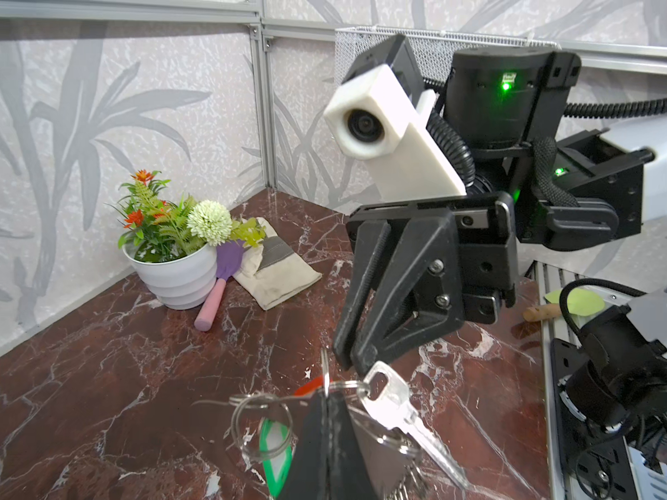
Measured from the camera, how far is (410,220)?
0.157 metres

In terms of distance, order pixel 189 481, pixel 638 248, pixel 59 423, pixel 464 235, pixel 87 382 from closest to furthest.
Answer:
pixel 464 235 < pixel 189 481 < pixel 59 423 < pixel 87 382 < pixel 638 248

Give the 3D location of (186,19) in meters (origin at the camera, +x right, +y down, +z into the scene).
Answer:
(-0.264, -0.387, 0.497)

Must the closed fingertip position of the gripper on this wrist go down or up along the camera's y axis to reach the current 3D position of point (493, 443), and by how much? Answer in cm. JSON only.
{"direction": "down", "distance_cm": 17.9}

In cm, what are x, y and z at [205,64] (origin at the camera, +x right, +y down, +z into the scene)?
(-27.3, -37.0, 59.2)

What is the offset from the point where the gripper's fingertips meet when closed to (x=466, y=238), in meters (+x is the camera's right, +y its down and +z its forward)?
(0.079, -0.057, 0.068)

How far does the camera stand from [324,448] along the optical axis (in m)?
0.069

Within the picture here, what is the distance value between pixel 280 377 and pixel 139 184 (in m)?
0.310

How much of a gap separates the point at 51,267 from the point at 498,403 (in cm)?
72.2

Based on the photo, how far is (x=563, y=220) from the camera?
0.197 metres

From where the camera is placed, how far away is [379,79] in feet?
0.393

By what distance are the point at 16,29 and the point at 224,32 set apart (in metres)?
0.354

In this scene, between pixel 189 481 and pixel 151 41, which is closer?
pixel 189 481

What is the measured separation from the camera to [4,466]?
30.6 cm

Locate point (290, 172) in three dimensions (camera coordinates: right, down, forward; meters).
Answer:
(-0.131, -0.218, 0.845)

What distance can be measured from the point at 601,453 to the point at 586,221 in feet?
1.059

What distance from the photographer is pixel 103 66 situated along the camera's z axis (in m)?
0.440

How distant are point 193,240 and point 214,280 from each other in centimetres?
9.4

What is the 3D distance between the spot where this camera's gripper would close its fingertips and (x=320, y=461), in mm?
29

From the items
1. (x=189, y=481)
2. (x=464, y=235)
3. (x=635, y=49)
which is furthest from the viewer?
(x=635, y=49)

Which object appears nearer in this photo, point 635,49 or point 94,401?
point 94,401

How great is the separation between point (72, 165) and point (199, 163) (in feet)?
0.797

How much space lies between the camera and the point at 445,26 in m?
0.513

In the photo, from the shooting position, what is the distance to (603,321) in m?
0.333

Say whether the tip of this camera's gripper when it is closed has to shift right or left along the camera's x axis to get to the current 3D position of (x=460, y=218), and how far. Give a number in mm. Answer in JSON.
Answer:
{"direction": "right", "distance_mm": 73}

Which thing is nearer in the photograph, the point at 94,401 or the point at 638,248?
the point at 94,401

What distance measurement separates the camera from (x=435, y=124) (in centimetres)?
16.2
